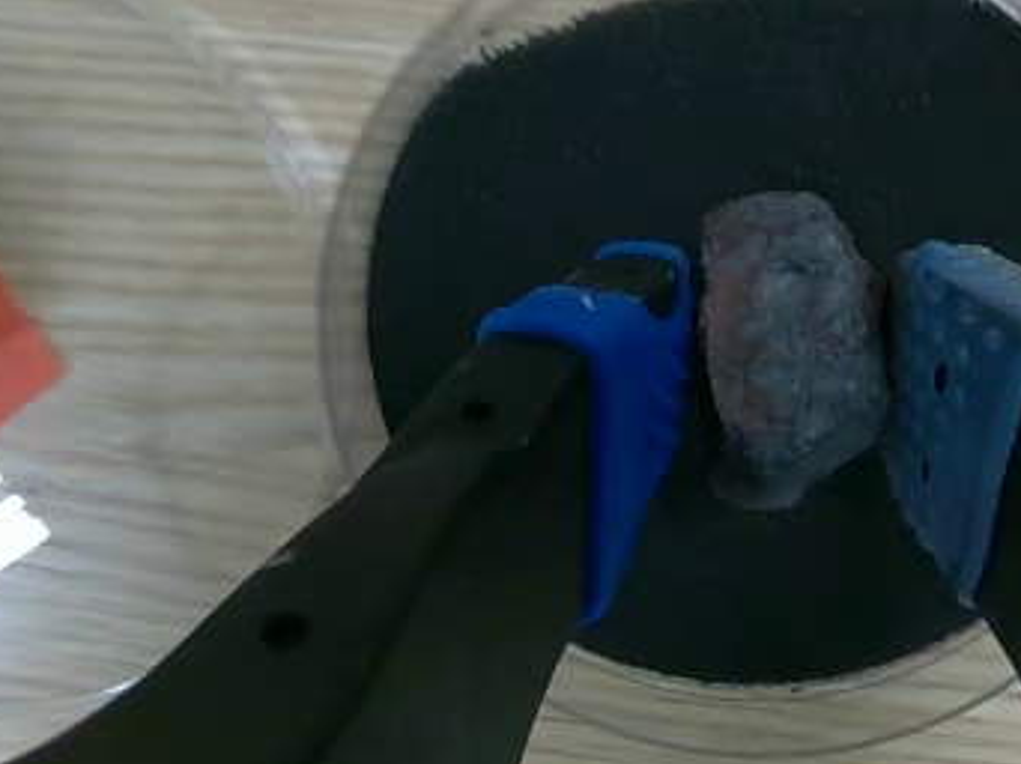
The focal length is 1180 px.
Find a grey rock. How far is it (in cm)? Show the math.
Pixel: (789, 305)
Edge pixels: (707, 354), (882, 343)
Size in pixels = √((882 - 707)² + (354 - 343)²) = 175 px
Actual size ≈ 2.1 cm
Depth = focal length × actual size / size in pixels = 1180 × 2.1 / 175 = 14.2 cm
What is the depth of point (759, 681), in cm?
14.3
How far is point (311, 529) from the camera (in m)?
0.088
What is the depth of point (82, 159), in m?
0.140
